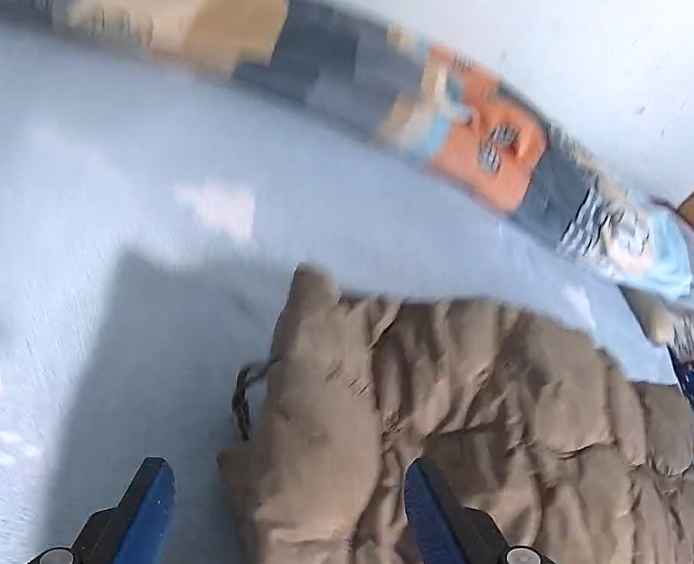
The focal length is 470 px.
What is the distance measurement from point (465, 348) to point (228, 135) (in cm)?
38.3

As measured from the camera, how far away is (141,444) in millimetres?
237

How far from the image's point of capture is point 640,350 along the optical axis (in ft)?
2.834

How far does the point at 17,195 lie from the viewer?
0.307 m

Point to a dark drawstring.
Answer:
(242, 399)

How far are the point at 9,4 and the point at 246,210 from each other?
1.423 feet

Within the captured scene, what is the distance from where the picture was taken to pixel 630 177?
48.64 inches

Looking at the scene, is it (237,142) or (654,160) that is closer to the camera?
(237,142)

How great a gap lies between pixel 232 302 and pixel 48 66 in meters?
0.416

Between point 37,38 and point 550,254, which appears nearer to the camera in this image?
point 37,38

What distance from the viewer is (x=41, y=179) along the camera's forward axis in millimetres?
332

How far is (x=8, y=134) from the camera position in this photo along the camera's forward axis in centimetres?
34.6

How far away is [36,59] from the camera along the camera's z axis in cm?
45.3

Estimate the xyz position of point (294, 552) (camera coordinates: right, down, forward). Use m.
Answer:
(-0.018, 0.105, 0.161)

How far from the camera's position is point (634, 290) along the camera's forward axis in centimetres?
86.8

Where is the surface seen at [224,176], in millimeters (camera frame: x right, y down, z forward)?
(-124, -111, 466)

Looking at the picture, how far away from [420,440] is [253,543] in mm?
123

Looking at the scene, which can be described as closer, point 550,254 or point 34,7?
point 34,7
